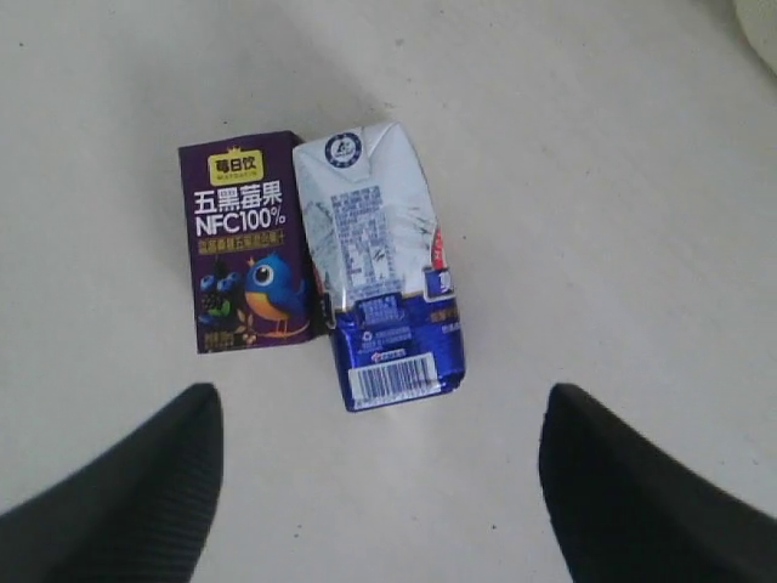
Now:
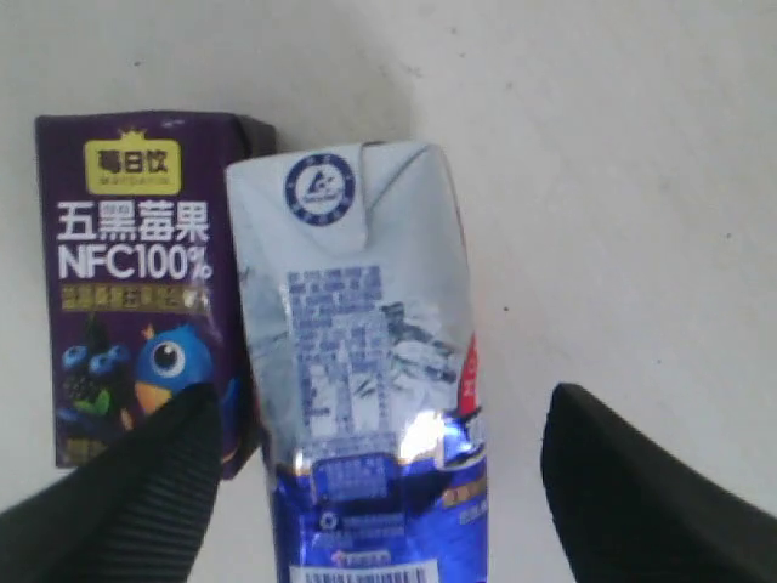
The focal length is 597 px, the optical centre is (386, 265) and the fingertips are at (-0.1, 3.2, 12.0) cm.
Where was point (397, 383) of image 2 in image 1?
[396, 250]
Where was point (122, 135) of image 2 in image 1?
[228, 150]
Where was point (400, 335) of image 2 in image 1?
[394, 223]
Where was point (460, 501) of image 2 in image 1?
[442, 319]
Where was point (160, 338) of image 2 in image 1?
[258, 263]
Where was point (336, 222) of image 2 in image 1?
[353, 164]
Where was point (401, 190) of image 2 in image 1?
[385, 144]
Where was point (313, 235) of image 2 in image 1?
[342, 173]
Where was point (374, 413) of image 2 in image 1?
[386, 269]
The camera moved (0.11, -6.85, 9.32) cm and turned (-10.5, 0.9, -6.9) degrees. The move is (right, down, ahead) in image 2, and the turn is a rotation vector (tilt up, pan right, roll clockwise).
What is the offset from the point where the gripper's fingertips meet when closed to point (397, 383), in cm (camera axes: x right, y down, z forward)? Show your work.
In image 1: (396, 250)
Lens distortion: small
Without the rotation = (396, 250) rotated by (10.5, -0.9, 6.9) degrees = (395, 140)
Disparity in y = 140 - 383 = -243 px
Pixels from centre = 140 - 265 = -125 px
Depth = (focal length * move down - pixels from centre * move ahead) / disparity = (597 * (-6.85) - (-125) * 9.32) / (-243) = (-4089.45 - (-1165)) / (-243) = -2924.45 / (-243) = 12.0 cm
Right of the camera = (x - centre x) * depth / focal length = (397 - 386) * 12.0 / 597 = 0.2 cm
Down from the camera = (y - centre y) * depth / focal length = (383 - 265) * 12.0 / 597 = 2.4 cm
Offset = (right, down, depth) - fingertips = (0.2, 2.4, 12.0) - (-0.1, 3.2, 12.0) = (0.3, -0.8, 0.0) cm
Would closing now pinch that exact spot? yes
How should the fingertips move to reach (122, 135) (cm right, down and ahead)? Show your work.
In image 1: (228, 150)
Lens distortion: small
Without the rotation = (228, 150) rotated by (10.5, -0.9, 6.9) degrees = (231, 10)
Disparity in y = 10 - 135 = -125 px
Pixels from centre = 10 - 265 = -255 px
Depth = (focal length * move down - pixels from centre * move ahead) / disparity = (597 * (-6.85) - (-255) * 9.32) / (-125) = (-4089.45 - (-2376.6)) / (-125) = -1712.85 / (-125) = 13.7 cm
Right of the camera = (x - centre x) * depth / focal length = (122 - 386) * 13.7 / 597 = -6.1 cm
Down from the camera = (y - centre y) * depth / focal length = (135 - 265) * 13.7 / 597 = -3.0 cm
Offset = (right, down, depth) - fingertips = (-6.1, -3.0, 13.7) - (-0.1, 3.2, 12.0) = (-6.0, -6.2, 1.7) cm
Would closing now pinch that exact spot? no
